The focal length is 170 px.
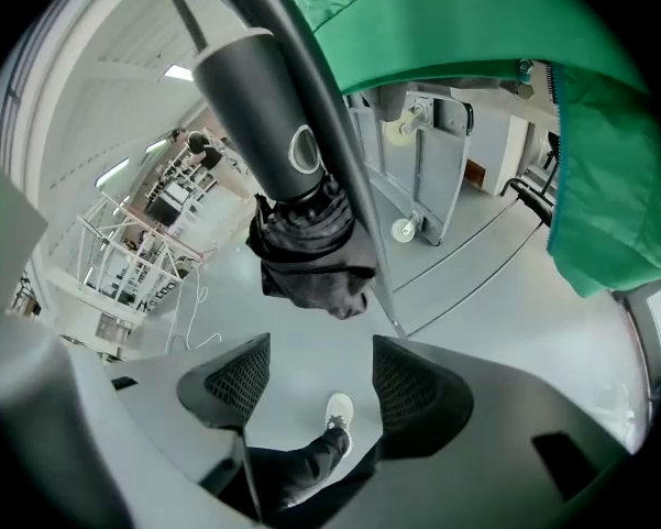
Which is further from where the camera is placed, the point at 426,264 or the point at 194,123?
the point at 194,123

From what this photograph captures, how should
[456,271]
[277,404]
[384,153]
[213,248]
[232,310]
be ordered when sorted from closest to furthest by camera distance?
[456,271]
[277,404]
[384,153]
[232,310]
[213,248]

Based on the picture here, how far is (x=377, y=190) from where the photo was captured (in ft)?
3.76

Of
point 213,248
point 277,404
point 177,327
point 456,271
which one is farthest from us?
point 213,248

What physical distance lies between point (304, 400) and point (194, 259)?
2878mm

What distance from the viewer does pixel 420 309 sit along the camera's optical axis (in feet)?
2.06

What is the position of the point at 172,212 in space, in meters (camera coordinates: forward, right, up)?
(2.016, -2.631, 0.842)

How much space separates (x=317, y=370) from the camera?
732mm

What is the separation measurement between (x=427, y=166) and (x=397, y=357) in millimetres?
787

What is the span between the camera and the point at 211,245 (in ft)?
8.68

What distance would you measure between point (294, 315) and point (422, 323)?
26.72 inches

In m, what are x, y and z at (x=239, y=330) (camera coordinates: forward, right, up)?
(1.073, -0.661, -0.490)

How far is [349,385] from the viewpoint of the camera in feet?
2.11

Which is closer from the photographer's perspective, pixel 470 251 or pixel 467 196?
pixel 470 251

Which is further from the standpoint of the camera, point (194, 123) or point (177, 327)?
point (194, 123)

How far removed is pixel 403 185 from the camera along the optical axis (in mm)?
842

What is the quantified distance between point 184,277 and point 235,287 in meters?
1.63

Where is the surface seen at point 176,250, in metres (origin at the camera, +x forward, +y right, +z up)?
(2.127, -2.556, 0.215)

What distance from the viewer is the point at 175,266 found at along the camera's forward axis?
78.88 inches

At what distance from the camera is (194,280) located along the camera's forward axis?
1.85m

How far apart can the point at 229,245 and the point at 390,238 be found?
1811 millimetres

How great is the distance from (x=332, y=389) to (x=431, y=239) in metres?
0.87

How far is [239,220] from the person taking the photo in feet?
8.21
